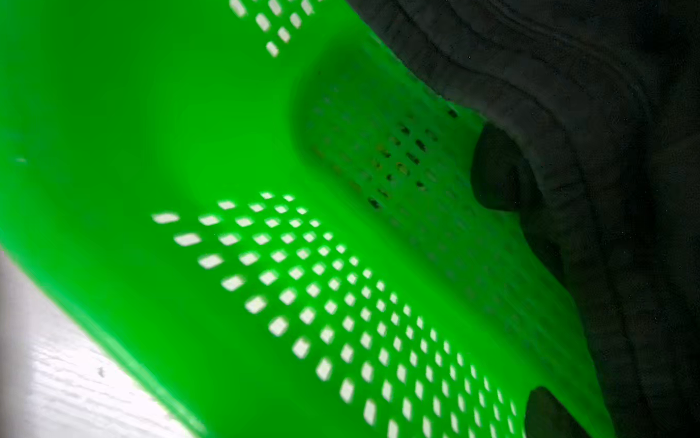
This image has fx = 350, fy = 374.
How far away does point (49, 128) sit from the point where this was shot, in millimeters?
74 mm

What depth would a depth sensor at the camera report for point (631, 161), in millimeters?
88 mm

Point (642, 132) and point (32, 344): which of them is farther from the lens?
Point (32, 344)

